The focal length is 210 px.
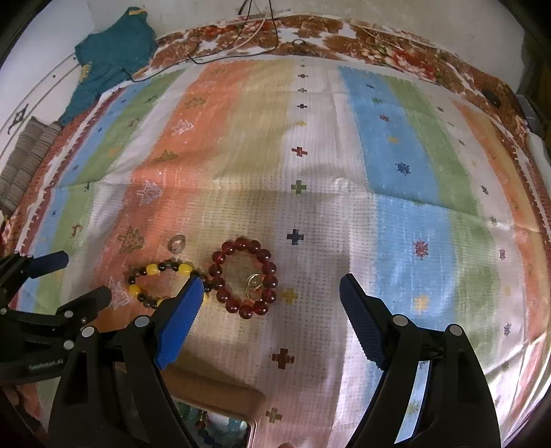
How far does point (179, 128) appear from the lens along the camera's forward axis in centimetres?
29.5

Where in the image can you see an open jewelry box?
(214, 426)

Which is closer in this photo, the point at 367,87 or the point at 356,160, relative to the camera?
the point at 356,160

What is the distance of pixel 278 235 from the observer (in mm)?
209

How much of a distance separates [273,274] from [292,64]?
45.1 cm

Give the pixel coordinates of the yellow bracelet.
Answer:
(162, 281)

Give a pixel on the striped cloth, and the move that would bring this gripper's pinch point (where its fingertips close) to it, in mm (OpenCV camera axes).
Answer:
(396, 155), offset (169, -134, 121)

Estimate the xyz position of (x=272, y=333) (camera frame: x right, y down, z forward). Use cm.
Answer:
(-0.2, 9.6, 17.0)

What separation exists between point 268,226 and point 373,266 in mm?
112

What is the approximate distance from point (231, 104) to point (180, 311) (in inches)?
13.18

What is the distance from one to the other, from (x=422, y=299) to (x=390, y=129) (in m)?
0.254

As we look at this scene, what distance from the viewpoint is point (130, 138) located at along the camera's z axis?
29.9 cm

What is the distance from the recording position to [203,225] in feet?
0.720

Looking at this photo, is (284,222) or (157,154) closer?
(284,222)

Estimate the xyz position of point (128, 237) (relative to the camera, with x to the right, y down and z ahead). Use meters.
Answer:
(-0.177, 0.015, 0.213)

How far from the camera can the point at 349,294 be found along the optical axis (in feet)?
0.310

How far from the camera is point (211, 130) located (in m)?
0.285

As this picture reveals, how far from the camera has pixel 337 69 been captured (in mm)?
373

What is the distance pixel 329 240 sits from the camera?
0.201 metres

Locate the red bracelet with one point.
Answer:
(246, 279)

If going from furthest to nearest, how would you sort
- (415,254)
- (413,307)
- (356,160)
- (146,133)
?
(146,133) > (356,160) > (415,254) > (413,307)
